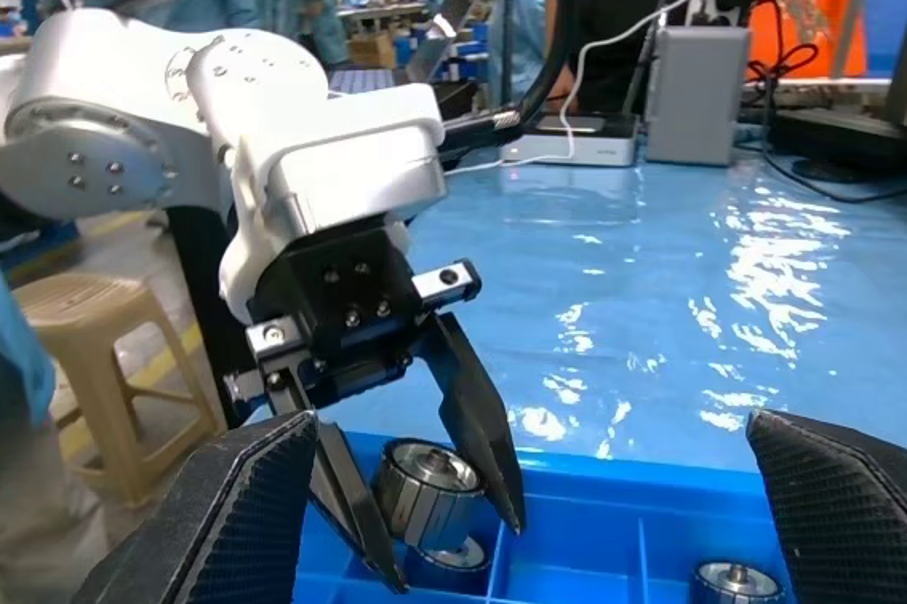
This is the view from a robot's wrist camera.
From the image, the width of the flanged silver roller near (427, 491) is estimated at 1.2 in.
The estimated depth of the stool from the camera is 45.9 in.
